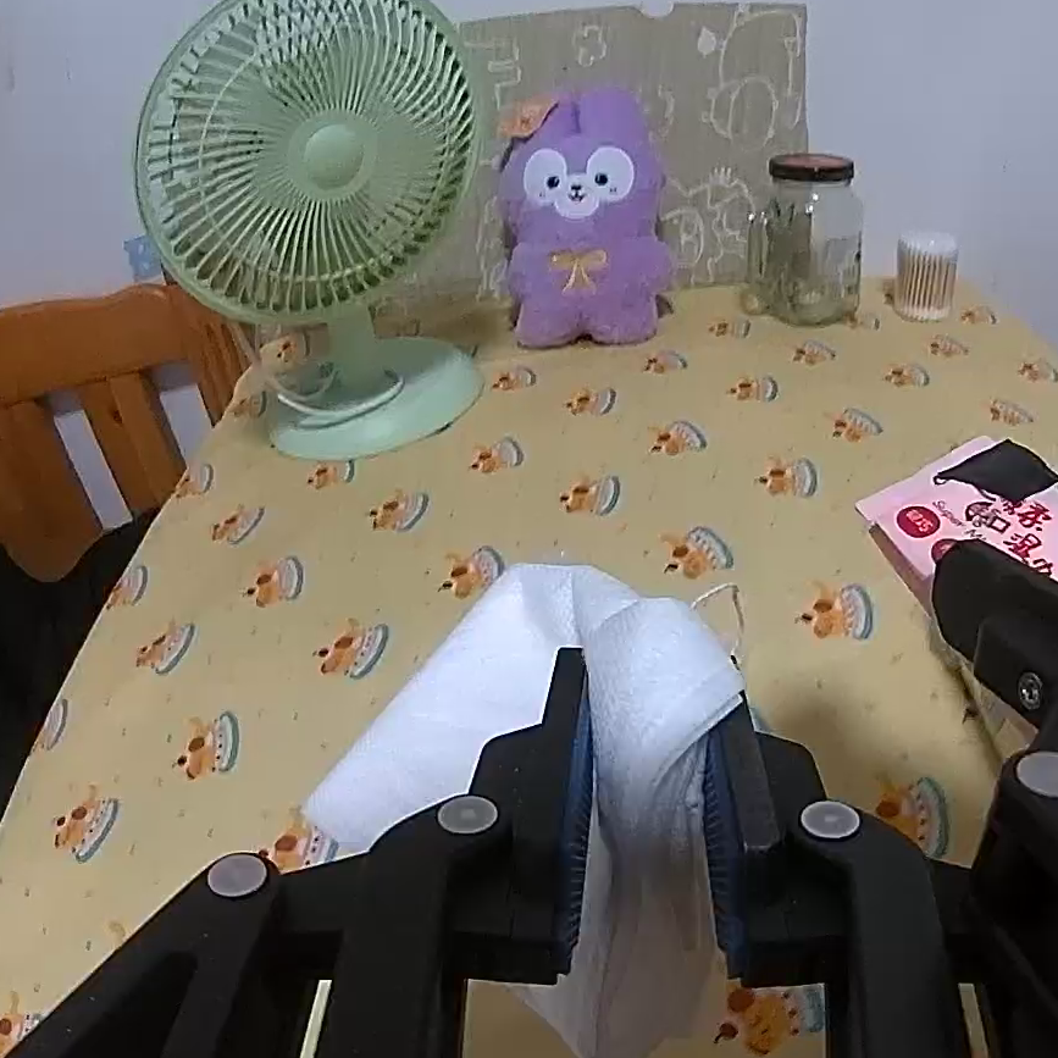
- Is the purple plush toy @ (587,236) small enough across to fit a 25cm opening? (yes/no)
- yes
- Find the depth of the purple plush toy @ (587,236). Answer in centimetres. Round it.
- 58cm
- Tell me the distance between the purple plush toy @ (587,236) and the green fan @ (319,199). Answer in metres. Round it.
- 0.26m
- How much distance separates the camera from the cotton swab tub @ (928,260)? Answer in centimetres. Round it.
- 61cm
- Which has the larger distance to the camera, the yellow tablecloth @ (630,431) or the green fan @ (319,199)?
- the yellow tablecloth
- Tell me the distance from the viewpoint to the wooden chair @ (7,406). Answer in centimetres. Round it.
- 64cm
